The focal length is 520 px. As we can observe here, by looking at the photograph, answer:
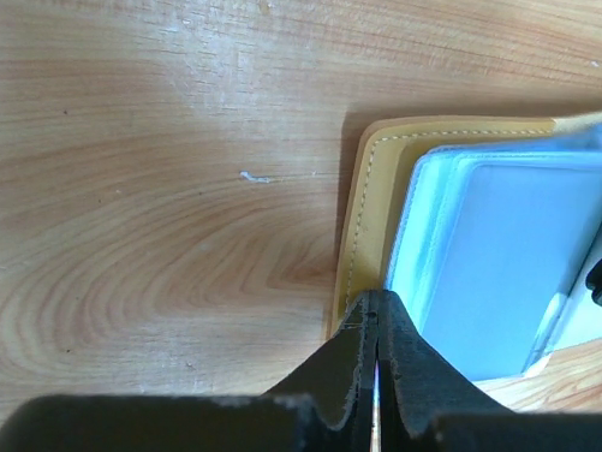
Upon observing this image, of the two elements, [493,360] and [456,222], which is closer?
[456,222]

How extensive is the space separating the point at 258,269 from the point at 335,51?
0.054 meters

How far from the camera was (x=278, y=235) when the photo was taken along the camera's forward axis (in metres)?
0.128

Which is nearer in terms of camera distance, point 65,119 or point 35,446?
point 35,446

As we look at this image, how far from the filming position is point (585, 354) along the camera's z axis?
248 millimetres

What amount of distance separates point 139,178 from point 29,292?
3.1cm

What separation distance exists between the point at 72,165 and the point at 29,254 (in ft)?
0.063

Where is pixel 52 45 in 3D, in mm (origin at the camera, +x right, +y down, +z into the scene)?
(-39, -29, 90)

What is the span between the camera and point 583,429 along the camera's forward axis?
3.0 centimetres

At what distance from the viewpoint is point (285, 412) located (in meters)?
0.033

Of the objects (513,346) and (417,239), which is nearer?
(417,239)

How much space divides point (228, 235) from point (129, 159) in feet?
0.091

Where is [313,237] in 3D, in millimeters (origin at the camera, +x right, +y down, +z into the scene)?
(3, 3, 132)

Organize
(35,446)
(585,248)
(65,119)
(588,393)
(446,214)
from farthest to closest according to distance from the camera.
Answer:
(588,393), (585,248), (446,214), (65,119), (35,446)

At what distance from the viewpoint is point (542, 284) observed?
0.163m

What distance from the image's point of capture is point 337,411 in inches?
2.71

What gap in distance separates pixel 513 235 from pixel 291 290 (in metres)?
0.069

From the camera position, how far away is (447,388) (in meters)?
0.077

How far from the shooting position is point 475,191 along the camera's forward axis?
13.9cm

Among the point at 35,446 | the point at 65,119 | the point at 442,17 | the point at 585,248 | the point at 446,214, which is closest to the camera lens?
the point at 35,446

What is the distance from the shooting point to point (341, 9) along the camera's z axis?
108 millimetres

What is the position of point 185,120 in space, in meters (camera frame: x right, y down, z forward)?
(-0.022, -0.020, 0.105)

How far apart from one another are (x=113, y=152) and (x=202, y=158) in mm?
17
